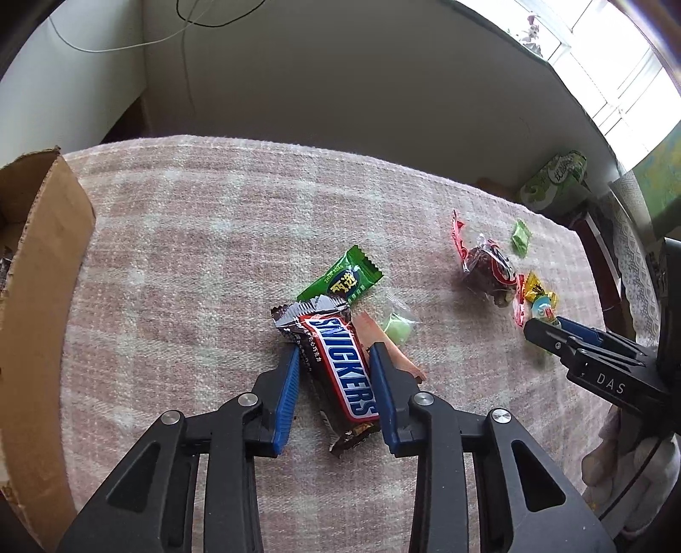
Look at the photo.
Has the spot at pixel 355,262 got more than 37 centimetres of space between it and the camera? no
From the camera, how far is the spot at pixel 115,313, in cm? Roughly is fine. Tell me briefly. In this image, the depth of the spot at pixel 115,313 is roughly 11 centimetres.
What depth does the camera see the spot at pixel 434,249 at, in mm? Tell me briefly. Along the camera's viewing axis, the spot at pixel 434,249 is 180 millimetres out.
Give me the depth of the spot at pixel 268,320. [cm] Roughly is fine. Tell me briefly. The spot at pixel 268,320 is at a depth of 13 centimetres.
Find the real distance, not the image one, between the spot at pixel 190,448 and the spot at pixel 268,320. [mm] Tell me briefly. From the spot at pixel 190,448 to the spot at pixel 268,320 it is 79 millimetres.
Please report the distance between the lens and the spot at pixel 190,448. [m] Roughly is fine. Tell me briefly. Measured from the camera, the spot at pixel 190,448 is 0.06 metres away.
